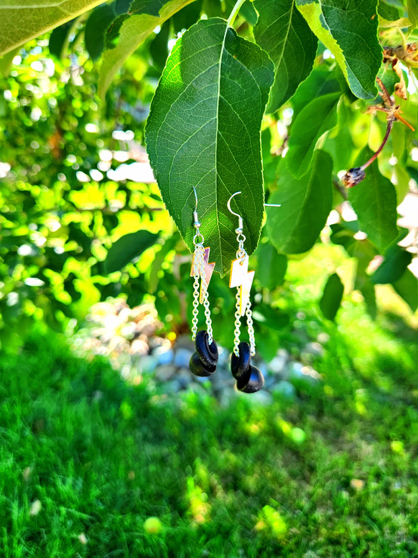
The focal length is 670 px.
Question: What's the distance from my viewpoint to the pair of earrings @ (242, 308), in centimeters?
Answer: 28.1 cm

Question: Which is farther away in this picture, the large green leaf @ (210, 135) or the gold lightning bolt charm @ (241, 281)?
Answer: The gold lightning bolt charm

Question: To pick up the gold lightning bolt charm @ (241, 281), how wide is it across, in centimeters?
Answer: 1.0 cm

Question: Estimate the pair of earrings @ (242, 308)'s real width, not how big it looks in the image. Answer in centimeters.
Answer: 2.4 cm

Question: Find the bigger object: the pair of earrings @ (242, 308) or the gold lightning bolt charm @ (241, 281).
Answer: The pair of earrings

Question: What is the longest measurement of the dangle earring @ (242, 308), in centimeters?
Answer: 8.8 cm

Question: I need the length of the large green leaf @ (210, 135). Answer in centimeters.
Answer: 8.7 cm

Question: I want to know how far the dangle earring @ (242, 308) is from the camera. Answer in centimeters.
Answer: 28.1 cm

